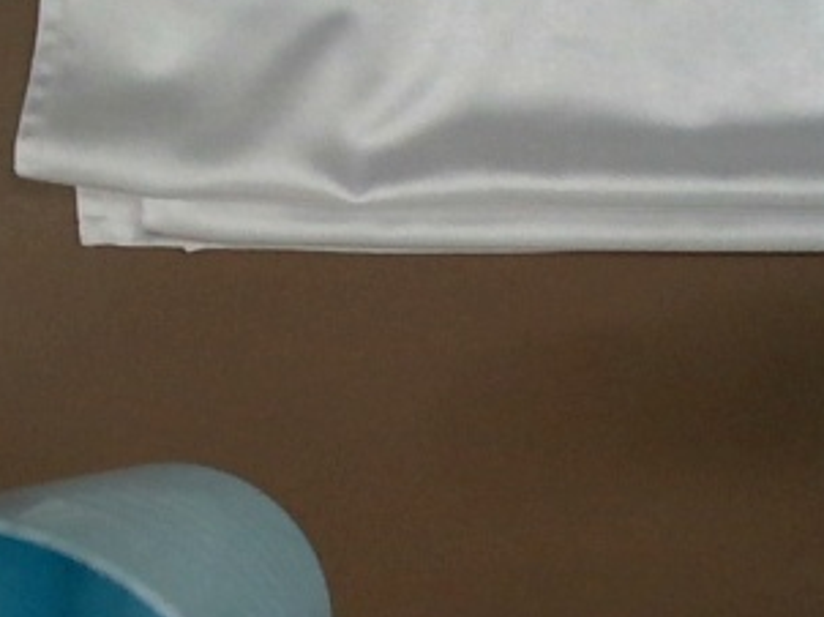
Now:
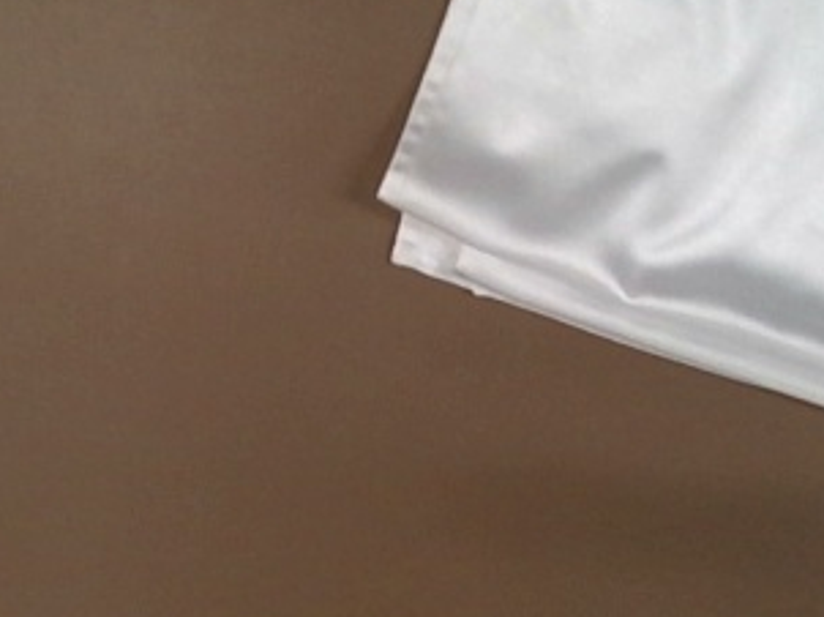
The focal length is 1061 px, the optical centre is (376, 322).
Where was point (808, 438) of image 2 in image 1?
[647, 294]
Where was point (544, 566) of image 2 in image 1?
[384, 543]
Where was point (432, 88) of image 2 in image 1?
[50, 28]
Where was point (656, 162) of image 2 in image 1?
[341, 24]
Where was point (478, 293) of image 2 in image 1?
[191, 248]
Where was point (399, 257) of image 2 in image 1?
[89, 237]
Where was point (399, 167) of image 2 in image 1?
[29, 132]
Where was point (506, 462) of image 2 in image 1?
[296, 436]
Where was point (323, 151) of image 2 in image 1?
out of view
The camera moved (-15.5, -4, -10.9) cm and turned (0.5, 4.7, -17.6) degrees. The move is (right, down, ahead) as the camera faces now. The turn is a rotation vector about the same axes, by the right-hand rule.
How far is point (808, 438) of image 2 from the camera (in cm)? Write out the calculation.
Same point in image 1: (647, 294)
Lens distortion: small
Corrected for the turn = (647, 294) rotated by (-0.5, -4.7, 17.6) degrees = (552, 372)
Shift in x = 552 − 808 = -256 px
Pixels from centre = 552 − 376 = 176 px
Depth = (focal length × move right − pixels from centre × move ahead) / shift = (1061 × (-15.5) − 176 × (-10.9)) / (-256) = (-16445.5 − (-1918.4)) / (-256) = -14527.1 / (-256) = 56.7 cm
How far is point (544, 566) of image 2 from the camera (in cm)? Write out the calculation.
Same point in image 1: (384, 543)
Lens distortion: small
Corrected for the turn = (384, 543) rotated by (-0.5, -4.7, 17.6) degrees = (229, 532)
Shift in x = 229 − 544 = -315 px
Pixels from centre = 229 − 376 = -147 px
Depth = (focal length × move right − pixels from centre × move ahead) / shift = (1061 × (-15.5) − (-147) × (-10.9)) / (-315) = (-16445.5 − 1602.3) / (-315) = -18047.8 / (-315) = 57.3 cm
